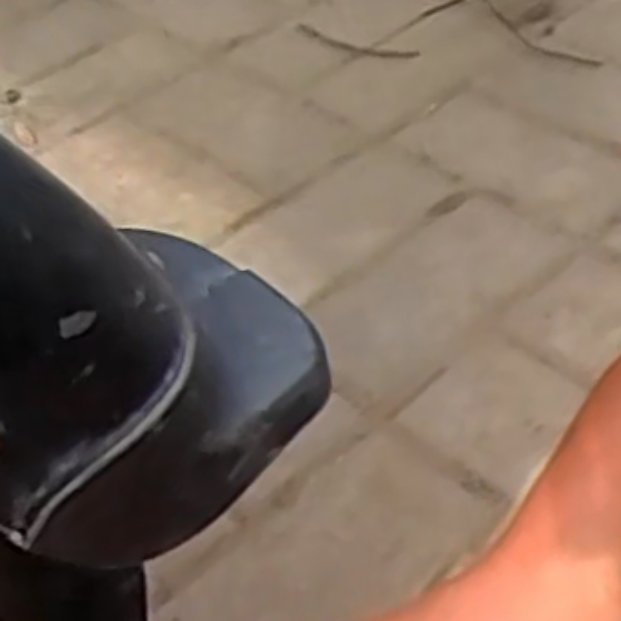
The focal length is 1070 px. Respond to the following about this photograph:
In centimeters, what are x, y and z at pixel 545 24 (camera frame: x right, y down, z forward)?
(20.4, -24.9, 91.3)

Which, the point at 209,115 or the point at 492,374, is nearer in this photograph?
the point at 492,374

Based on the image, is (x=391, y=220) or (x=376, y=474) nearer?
(x=376, y=474)

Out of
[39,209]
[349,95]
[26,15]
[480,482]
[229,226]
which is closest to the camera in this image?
[39,209]

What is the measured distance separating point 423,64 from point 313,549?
18.54 inches

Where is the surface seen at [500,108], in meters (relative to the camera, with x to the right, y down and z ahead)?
(0.150, -0.160, 0.834)

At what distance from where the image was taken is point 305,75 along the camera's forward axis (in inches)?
35.56

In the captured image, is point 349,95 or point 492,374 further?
point 349,95

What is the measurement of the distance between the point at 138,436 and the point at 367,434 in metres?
0.391

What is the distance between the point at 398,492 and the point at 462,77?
41.4 cm

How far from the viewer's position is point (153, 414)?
0.786ft

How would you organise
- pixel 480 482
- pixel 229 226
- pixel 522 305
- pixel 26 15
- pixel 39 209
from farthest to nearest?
pixel 26 15, pixel 229 226, pixel 522 305, pixel 480 482, pixel 39 209

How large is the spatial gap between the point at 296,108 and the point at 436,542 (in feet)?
1.405

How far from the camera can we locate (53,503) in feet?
0.723

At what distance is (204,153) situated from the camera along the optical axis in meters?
0.842

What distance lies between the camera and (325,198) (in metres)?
0.780

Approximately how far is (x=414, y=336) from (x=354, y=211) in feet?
0.451

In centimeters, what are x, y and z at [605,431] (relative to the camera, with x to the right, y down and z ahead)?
(7.3, 3.0, 26.0)

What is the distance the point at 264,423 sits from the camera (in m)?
0.279

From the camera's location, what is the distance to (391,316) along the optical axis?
679mm

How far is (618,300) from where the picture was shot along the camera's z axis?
665mm

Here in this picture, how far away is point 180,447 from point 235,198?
553 mm

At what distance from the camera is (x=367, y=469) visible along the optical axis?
0.602m
